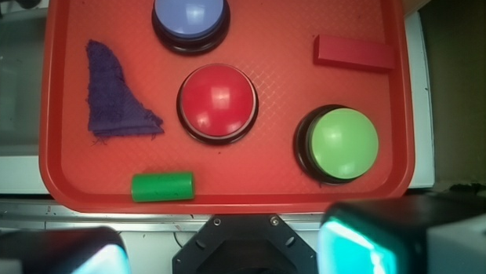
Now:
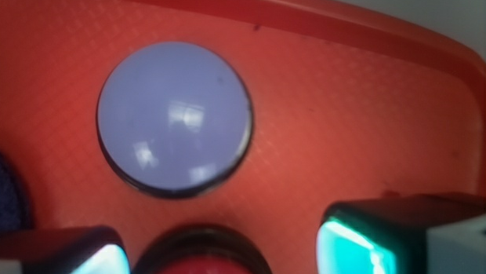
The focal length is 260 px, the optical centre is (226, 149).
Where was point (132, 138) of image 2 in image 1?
[171, 16]
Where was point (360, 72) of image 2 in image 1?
out of view
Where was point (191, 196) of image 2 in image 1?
[203, 49]
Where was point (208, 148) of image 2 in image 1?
[206, 15]
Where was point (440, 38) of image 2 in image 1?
out of view
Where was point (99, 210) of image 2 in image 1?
[158, 70]
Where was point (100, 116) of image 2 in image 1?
[156, 11]
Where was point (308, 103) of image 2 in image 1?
[259, 1]
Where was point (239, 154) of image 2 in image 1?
[221, 17]
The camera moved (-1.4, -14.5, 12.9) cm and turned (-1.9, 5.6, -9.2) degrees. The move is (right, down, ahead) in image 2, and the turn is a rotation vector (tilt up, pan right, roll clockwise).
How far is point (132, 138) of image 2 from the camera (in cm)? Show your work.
Same point in image 1: (171, 16)
Lens distortion: small
Corrected for the turn = (171, 16) rotated by (1.9, -5.6, 9.2) degrees = (167, -8)
Shift in y = -8 - 138 = -146 px
Pixels from centre = -8 - 149 = -157 px
Depth = (focal length * move down - pixels from centre * move ahead) / shift = (260 * (-14.5) - (-157) * 12.9) / (-146) = (-3770 - (-2025.3)) / (-146) = -1744.7 / (-146) = 12.0 cm
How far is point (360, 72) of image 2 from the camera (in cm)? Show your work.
Same point in image 1: out of view, so can't triangulate
Estimated depth ≈ 16.6 cm
